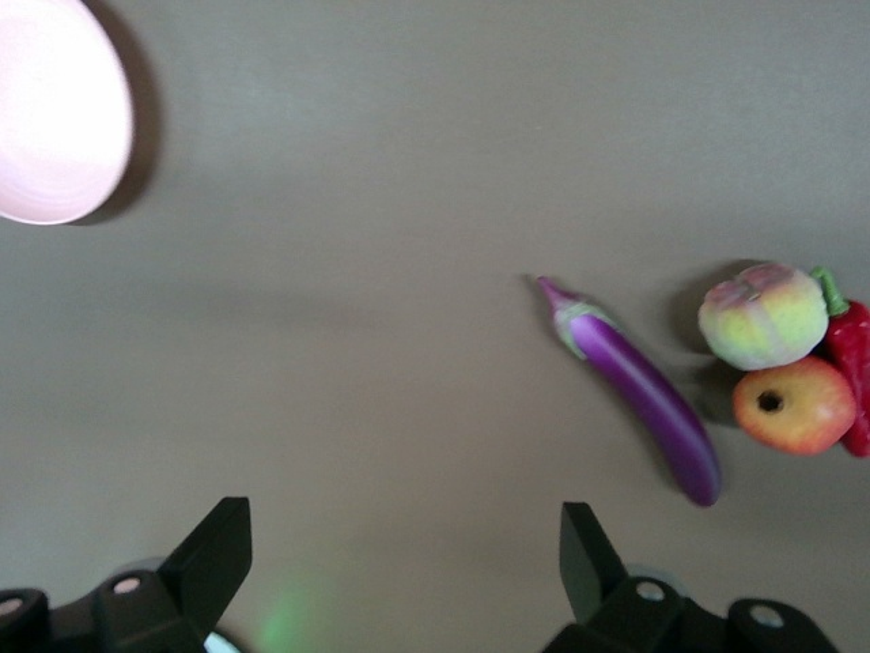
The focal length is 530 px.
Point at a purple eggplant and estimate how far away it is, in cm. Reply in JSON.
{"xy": [590, 333], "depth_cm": 40.8}
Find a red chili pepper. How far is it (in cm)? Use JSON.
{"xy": [847, 339], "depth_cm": 36.8}
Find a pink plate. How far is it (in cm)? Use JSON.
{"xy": [64, 91], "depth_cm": 42.5}
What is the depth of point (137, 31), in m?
0.409
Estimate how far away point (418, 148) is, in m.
0.412
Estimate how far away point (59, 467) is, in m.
0.571
